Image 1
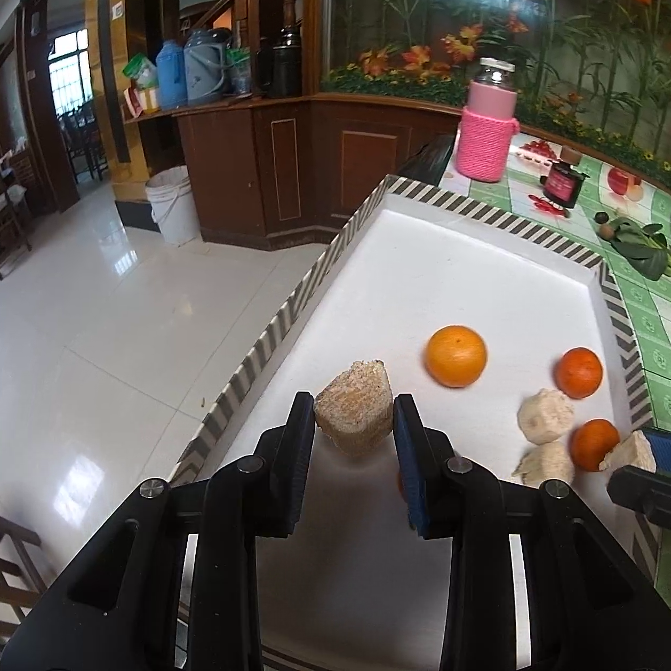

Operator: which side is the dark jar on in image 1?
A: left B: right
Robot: B: right
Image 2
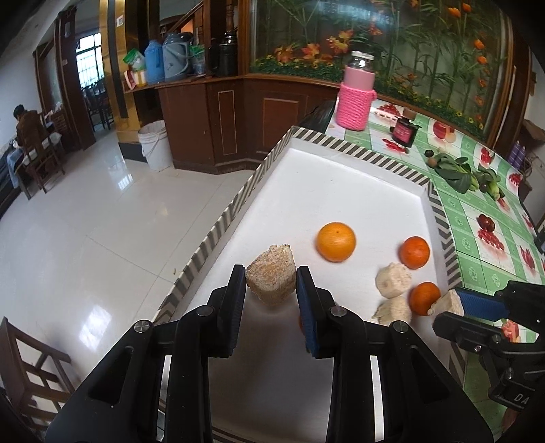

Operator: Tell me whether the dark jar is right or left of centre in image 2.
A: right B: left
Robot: A: right
